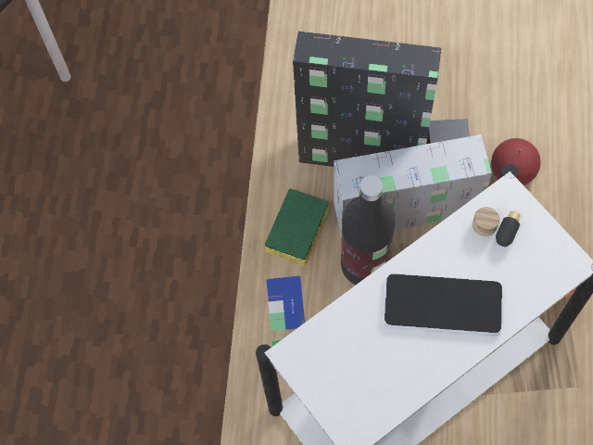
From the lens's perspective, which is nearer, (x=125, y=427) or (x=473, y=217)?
(x=473, y=217)

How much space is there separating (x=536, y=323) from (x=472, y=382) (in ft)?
0.457

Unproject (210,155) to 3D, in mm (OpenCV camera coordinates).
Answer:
(-217, -170, 2784)

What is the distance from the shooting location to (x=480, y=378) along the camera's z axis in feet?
5.430

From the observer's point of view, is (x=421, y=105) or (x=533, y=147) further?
(x=533, y=147)

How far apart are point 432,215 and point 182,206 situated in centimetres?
111.5

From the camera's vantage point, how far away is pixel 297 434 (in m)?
1.631

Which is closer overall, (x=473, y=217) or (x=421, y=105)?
(x=473, y=217)

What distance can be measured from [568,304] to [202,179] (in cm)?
138.9

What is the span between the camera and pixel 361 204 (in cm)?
150.0

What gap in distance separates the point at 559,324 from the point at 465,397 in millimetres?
177

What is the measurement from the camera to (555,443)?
1627 millimetres

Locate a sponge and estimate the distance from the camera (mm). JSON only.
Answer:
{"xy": [296, 226], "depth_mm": 1738}

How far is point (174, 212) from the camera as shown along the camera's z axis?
2.727 meters

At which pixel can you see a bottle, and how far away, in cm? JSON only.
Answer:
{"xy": [366, 232], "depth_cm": 154.2}

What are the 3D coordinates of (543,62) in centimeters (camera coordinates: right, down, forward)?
(42.1, -27.2, 187.4)

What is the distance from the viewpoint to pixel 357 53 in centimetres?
151.8

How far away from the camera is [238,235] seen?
2.698m

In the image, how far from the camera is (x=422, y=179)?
162.2 cm
